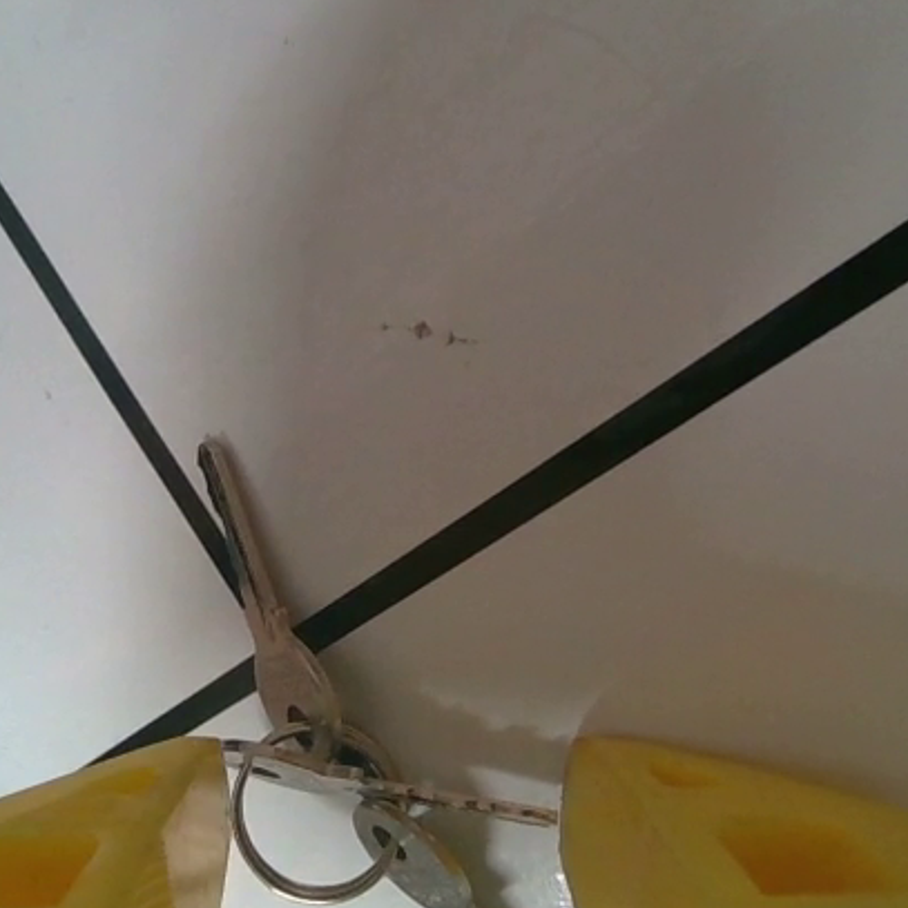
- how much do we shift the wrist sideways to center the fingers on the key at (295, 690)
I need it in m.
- 0.012 metres left
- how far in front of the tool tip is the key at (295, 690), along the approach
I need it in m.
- 0.012 metres
